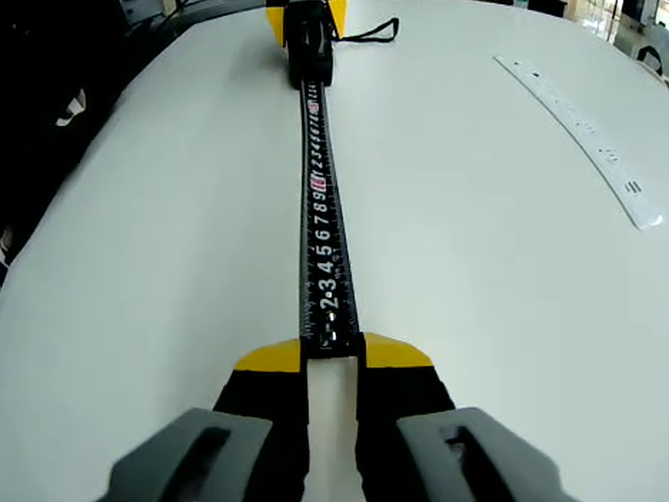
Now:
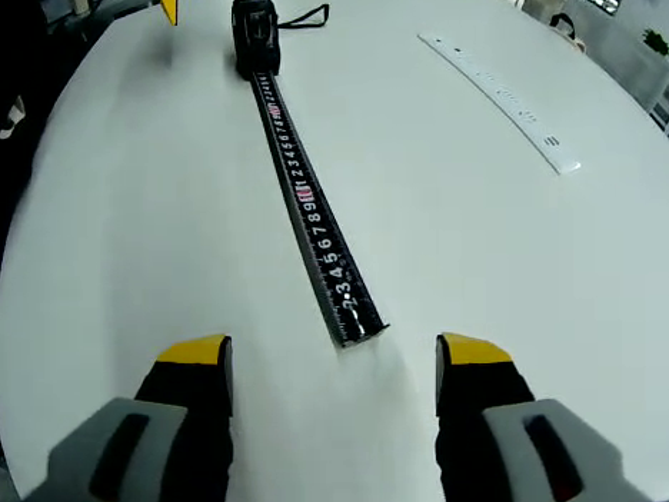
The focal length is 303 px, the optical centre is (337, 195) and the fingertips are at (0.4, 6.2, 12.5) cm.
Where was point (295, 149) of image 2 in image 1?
[322, 143]
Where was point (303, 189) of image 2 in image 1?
[318, 180]
